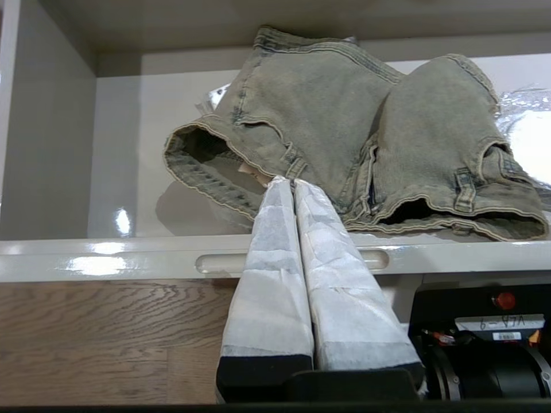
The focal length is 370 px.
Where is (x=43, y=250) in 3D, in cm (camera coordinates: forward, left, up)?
(29.8, 19.2, -3.7)

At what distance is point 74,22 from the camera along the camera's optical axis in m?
0.421

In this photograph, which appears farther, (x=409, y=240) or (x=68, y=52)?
(x=68, y=52)

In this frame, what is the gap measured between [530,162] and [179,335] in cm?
44.3

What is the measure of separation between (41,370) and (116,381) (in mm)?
99

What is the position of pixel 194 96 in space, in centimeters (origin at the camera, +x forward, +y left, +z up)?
(48.5, 10.6, 14.4)

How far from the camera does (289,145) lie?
0.370 m

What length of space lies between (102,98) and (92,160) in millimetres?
84

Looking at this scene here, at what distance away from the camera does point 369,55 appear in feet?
1.508

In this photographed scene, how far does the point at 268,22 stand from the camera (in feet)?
1.491

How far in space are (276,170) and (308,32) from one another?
0.246 m

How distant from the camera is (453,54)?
0.457 metres

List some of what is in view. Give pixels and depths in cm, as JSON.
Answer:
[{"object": "oblong notches", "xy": [217, 263], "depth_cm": 29.4}]

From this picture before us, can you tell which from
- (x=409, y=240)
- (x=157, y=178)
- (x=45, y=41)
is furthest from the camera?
(x=157, y=178)

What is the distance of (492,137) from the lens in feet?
1.084

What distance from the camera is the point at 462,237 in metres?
0.285

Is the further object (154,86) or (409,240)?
(154,86)

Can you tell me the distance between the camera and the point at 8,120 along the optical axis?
1.062 feet
